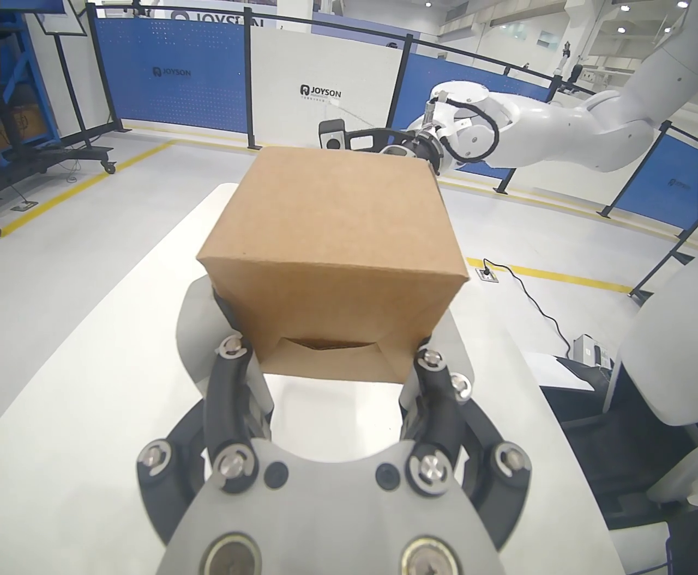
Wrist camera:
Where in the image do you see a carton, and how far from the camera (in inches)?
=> <332, 245>, 3.2 inches
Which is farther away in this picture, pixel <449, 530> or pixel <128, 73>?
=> Pixel <128, 73>.
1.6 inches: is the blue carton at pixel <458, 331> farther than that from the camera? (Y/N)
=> Not visible.
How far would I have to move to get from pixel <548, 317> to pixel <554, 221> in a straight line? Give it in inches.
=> 65.8 inches.
